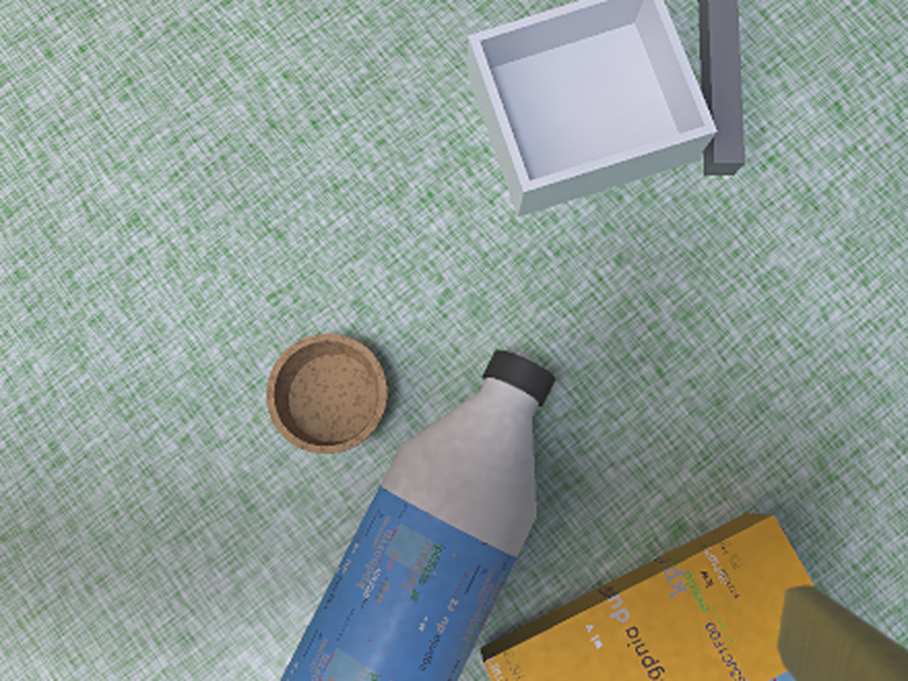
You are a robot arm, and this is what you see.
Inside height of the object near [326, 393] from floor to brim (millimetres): 19
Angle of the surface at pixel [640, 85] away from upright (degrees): 90
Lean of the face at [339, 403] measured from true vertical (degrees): 90
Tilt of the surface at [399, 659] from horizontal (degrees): 12
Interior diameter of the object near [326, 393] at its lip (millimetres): 49
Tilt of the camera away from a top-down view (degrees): 11
